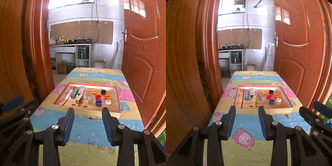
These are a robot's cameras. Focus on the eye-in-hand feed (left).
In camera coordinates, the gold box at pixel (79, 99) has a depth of 43.2 centimetres.
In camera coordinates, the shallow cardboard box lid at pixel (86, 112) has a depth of 35.0 centimetres.
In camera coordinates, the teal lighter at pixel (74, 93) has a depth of 49.6 centimetres.
